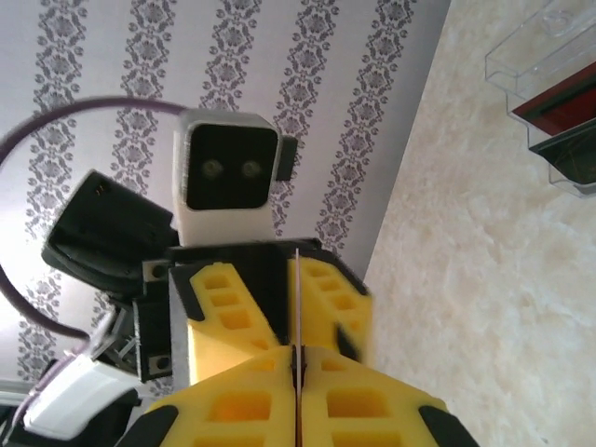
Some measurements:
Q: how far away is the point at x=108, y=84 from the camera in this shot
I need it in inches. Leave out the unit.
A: 24.6
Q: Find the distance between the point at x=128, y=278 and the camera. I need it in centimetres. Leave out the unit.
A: 23.3
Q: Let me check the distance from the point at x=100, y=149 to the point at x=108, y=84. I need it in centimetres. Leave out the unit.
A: 11.4
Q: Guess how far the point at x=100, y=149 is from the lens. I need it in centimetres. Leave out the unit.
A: 65.1
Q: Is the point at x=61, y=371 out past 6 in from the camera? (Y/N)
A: Y.
